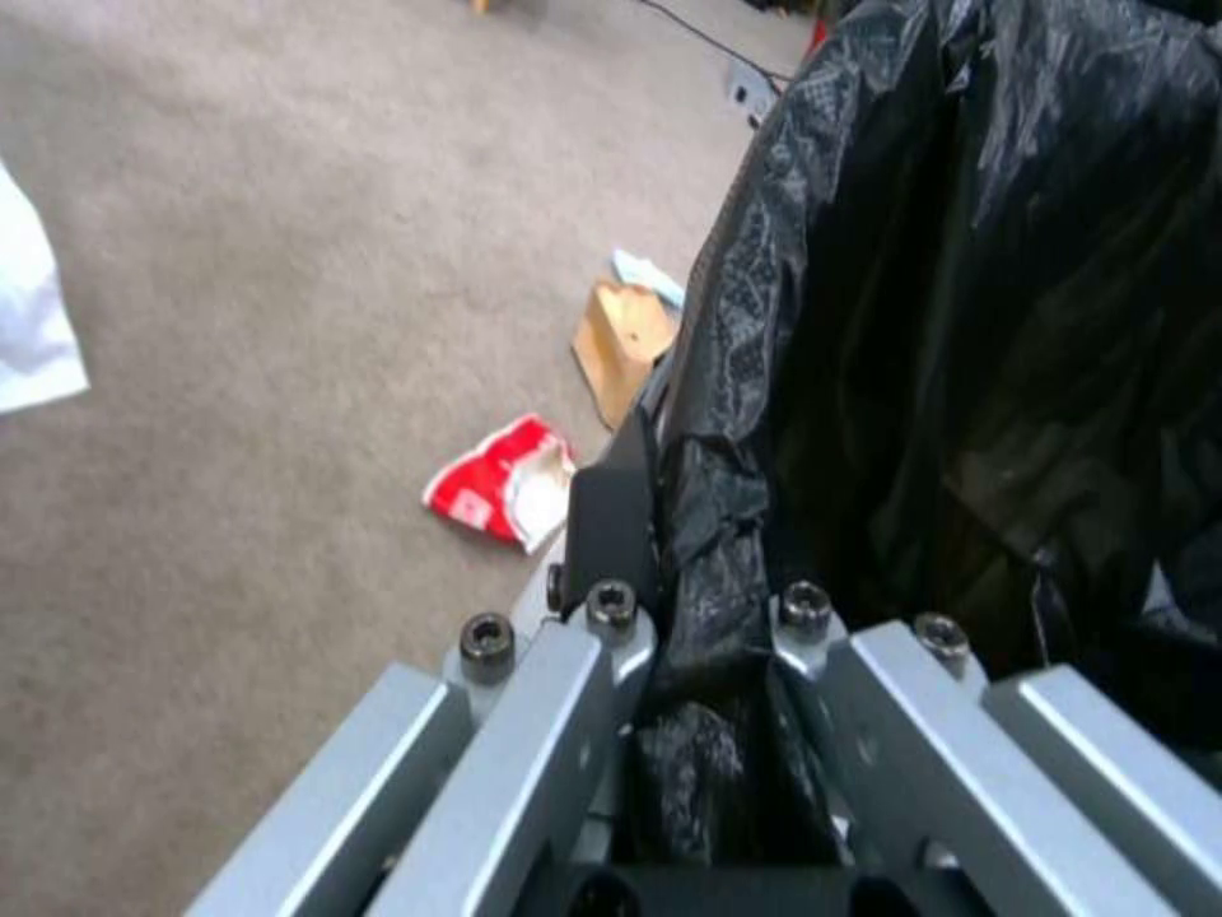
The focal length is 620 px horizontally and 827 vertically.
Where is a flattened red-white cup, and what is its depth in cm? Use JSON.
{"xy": [508, 480], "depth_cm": 60.5}
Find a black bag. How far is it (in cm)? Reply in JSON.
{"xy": [969, 320], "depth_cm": 17.4}
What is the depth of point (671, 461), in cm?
11.5
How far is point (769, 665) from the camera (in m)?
0.098
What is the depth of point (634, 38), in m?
1.961
